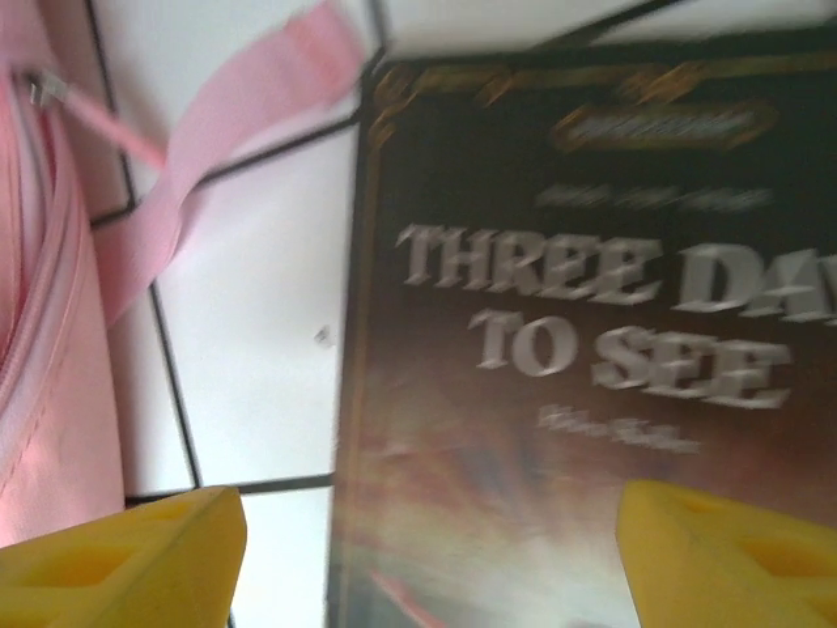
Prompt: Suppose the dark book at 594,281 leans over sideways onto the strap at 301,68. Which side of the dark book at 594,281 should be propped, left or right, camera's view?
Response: Left

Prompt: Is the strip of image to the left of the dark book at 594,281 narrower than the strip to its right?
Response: No

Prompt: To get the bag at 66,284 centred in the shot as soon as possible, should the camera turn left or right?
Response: Left

